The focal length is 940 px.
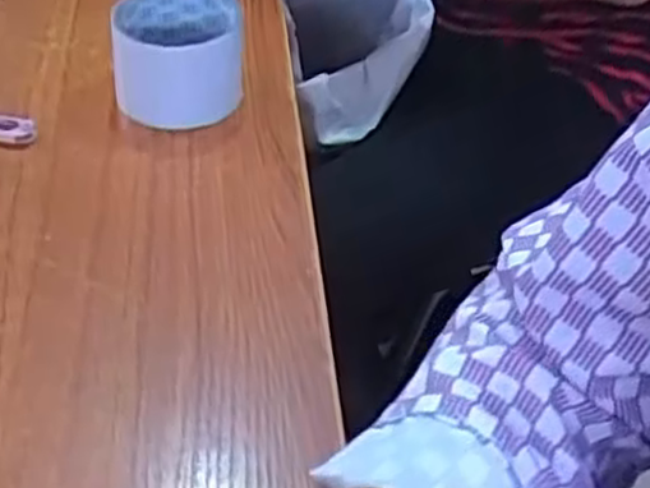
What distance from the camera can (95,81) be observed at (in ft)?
2.063

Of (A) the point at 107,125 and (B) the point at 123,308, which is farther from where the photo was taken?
(A) the point at 107,125

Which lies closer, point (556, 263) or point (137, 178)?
point (556, 263)

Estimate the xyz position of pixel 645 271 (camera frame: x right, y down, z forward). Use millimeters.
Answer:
(106, 9, 337)

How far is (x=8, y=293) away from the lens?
0.471 m

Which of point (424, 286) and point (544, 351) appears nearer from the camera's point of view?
point (544, 351)

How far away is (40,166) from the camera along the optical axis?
1.804 feet

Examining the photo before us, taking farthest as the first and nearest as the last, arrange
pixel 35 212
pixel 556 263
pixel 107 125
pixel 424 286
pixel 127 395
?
pixel 424 286 > pixel 107 125 > pixel 35 212 > pixel 127 395 > pixel 556 263

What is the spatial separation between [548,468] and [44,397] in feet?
0.727

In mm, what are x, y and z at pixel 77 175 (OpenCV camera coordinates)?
(-147, -40, 547)

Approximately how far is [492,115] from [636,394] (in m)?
0.466

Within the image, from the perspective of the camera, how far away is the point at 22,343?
0.448 metres

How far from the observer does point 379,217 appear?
783 millimetres

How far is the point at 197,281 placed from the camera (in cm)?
49.5

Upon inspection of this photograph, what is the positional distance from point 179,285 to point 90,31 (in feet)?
0.858

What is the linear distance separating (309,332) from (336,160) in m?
0.311

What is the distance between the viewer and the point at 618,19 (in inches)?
30.18

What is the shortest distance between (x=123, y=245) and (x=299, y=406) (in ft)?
0.444

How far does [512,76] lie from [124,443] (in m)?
0.514

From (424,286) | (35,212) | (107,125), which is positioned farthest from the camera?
(424,286)

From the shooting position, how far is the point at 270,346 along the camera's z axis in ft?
1.535

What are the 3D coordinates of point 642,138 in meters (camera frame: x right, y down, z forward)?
(0.101, -0.034, 0.320)

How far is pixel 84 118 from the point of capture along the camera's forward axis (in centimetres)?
58.7
